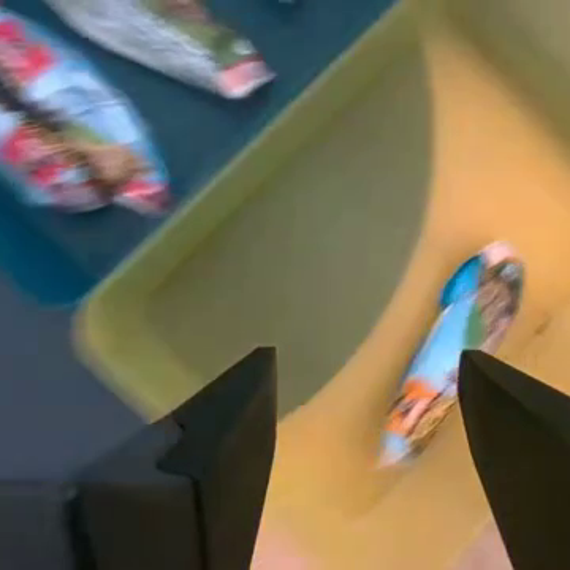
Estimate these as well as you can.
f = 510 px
Starting from the centre of the picture, which direction leads away from the yellow rectangular plastic tray at [483, 132], left or right?
(A) left
(B) right
Answer: (A)
If the gripper needs to reach the wrapper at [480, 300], does it go left or right from the camera's viewpoint?
(A) left
(B) right
Answer: (B)
If this photo were cropped to just its right half, would most of the wrapper survive the crop?
(A) no
(B) yes
Answer: (B)
Is the part of the yellow rectangular plastic tray at [483, 132] lost if only the left half of the frame is kept?
(A) no
(B) yes
Answer: (B)
